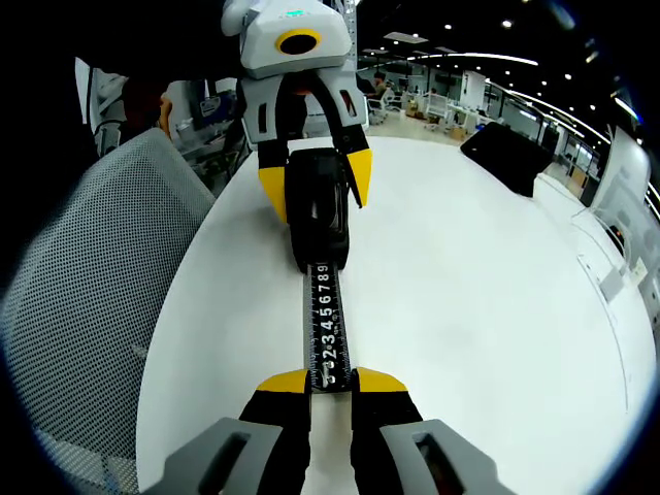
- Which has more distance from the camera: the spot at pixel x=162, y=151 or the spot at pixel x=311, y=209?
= spot at pixel x=162, y=151
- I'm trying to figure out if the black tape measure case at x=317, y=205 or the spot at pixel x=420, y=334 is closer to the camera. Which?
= spot at pixel x=420, y=334
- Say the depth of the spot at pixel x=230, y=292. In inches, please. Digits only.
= 6.6
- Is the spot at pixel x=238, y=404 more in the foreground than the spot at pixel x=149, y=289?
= yes
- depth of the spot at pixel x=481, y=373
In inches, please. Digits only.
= 4.3
